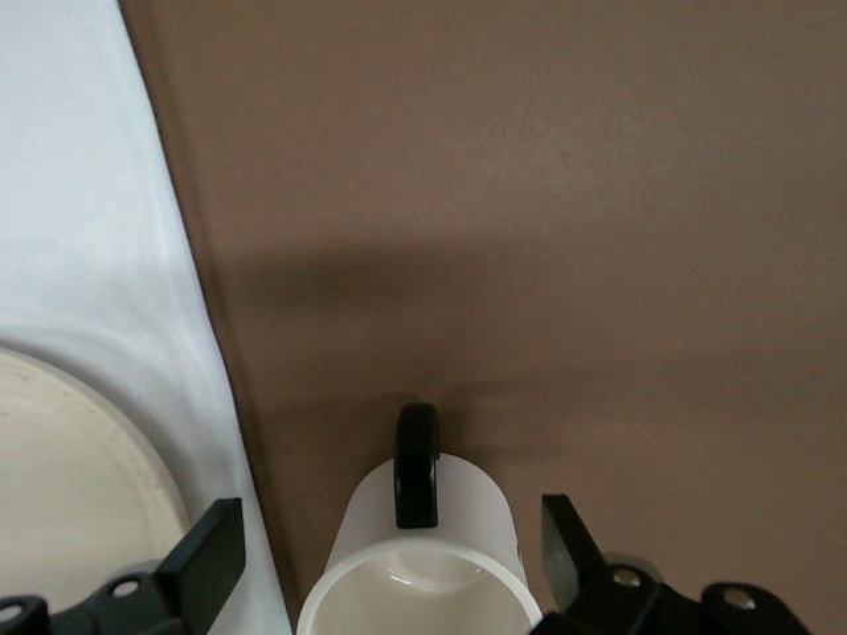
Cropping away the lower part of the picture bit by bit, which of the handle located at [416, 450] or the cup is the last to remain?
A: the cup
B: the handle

B: the handle

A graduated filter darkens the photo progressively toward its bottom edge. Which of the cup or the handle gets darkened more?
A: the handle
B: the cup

B: the cup

